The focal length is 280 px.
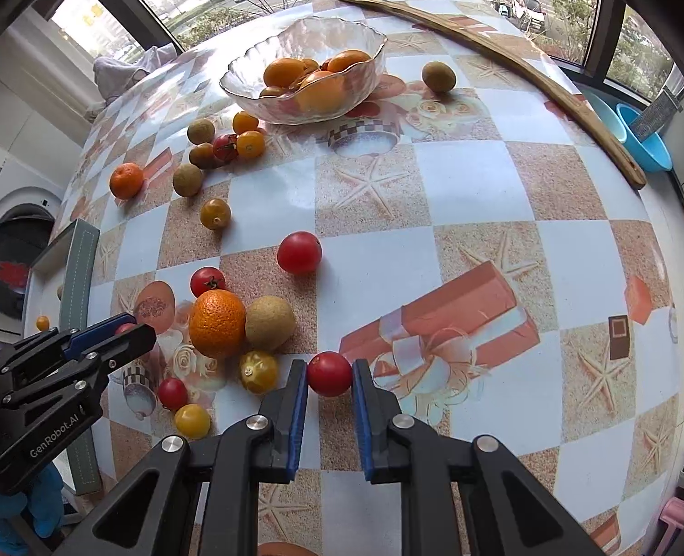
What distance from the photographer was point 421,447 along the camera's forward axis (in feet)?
0.20

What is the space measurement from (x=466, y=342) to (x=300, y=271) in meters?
0.09

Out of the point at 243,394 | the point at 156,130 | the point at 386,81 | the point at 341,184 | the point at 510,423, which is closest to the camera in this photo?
the point at 510,423

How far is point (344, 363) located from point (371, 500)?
7.9 centimetres

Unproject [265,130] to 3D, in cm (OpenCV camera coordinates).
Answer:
(-6.1, -12.1, 20.0)

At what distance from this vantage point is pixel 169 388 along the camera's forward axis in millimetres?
137

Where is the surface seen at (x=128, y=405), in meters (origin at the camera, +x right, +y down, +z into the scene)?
(-0.168, 0.099, 0.157)

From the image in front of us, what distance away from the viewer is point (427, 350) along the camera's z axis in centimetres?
12.9

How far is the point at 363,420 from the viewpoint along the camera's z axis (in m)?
0.08

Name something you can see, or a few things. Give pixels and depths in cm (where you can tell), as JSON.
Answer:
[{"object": "blue bowl", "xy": [644, 136]}, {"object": "smaller red tomato", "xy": [329, 373], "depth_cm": 11.0}, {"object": "wooden strip", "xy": [494, 50]}]

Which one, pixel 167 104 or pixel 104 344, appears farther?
pixel 167 104

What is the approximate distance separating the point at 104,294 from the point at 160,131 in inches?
7.93

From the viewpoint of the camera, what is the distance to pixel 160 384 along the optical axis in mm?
141

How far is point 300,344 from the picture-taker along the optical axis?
0.471 feet

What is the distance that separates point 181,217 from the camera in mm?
194

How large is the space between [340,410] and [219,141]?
0.666ft

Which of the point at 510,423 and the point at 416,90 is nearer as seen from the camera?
the point at 510,423

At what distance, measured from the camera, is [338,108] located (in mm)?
164
